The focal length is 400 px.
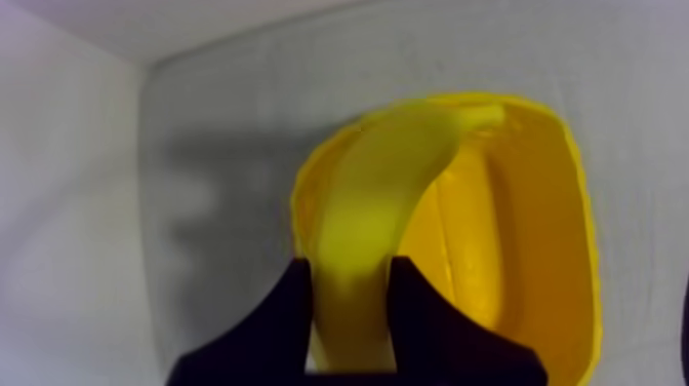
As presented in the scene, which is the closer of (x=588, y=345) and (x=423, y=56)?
(x=588, y=345)

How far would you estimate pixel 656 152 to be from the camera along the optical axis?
0.972 feet

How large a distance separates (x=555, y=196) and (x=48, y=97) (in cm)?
45.1

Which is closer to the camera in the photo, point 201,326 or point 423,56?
point 423,56

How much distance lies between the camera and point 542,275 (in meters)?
0.276

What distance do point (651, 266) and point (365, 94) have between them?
326 mm

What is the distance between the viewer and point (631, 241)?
29.9cm

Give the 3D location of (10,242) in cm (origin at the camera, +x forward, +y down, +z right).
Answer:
(25.3, 4.1, -29.1)

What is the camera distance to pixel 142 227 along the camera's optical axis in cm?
40.5

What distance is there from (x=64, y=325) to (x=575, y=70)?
549mm

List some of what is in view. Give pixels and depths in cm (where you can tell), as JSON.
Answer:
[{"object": "curved yellow toy banana", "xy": [380, 185]}, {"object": "yellow woven basket", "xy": [559, 236], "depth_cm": 24.7}]

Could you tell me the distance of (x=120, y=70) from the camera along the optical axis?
0.409 m

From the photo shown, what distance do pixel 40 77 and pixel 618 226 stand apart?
57.0 cm

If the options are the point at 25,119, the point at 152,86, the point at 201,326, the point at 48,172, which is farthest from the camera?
the point at 152,86

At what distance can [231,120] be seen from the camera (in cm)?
38.6

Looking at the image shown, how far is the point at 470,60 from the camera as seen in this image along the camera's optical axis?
340mm

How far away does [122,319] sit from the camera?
376mm

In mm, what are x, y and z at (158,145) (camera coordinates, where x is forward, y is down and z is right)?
(406, -57, -206)
